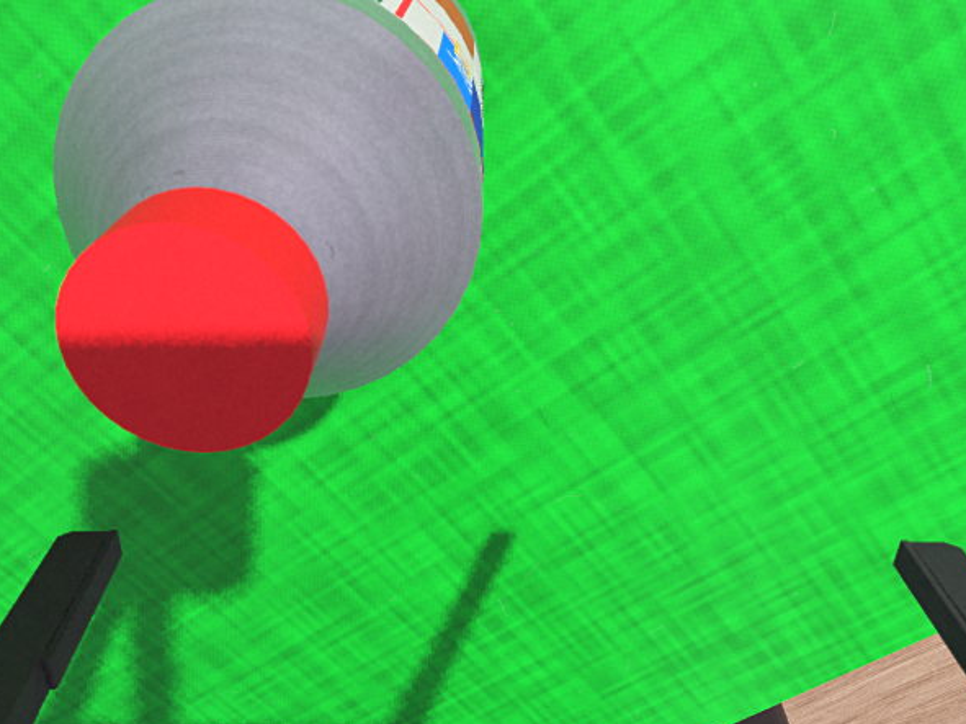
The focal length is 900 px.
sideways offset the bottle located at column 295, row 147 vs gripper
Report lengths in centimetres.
Around 2.9 centimetres left.
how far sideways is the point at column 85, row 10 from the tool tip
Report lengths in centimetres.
Around 10.3 centimetres left.
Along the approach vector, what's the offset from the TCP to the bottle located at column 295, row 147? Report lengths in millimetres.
Looks like 21 millimetres.
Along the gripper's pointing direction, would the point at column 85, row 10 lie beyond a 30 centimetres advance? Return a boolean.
False
